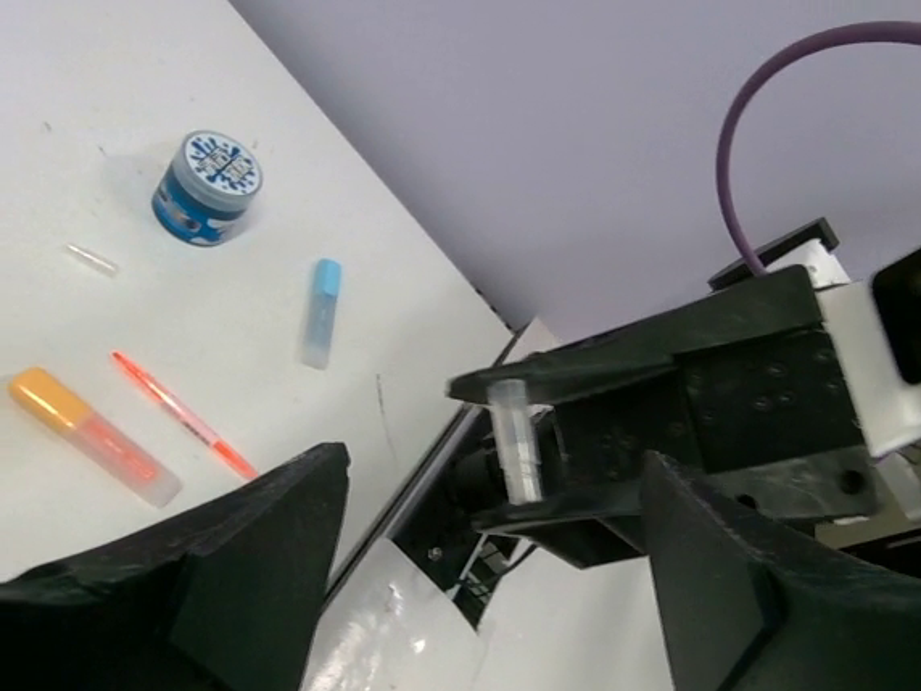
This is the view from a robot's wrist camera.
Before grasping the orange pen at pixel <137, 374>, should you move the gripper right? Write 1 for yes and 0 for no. 0
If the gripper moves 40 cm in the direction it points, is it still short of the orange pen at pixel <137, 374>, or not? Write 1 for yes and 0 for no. 0
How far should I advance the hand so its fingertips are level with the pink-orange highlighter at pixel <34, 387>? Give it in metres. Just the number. 0.166
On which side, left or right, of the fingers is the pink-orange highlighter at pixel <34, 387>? left
